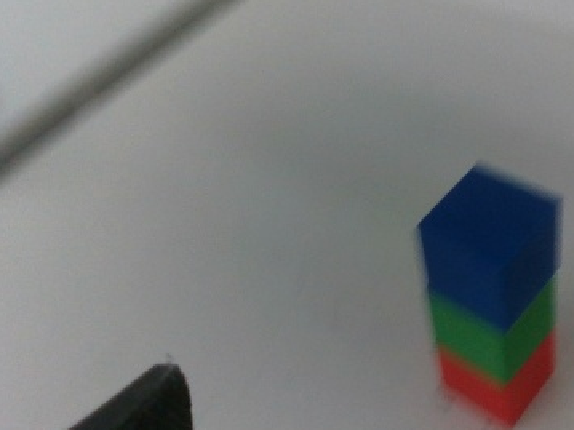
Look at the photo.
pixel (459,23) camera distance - 711 mm
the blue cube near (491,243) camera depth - 322 mm
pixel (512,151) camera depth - 571 mm
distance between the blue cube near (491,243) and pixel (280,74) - 427 mm
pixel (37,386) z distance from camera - 514 mm
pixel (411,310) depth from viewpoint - 483 mm
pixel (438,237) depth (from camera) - 336 mm
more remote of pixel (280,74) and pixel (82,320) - Pixel (280,74)
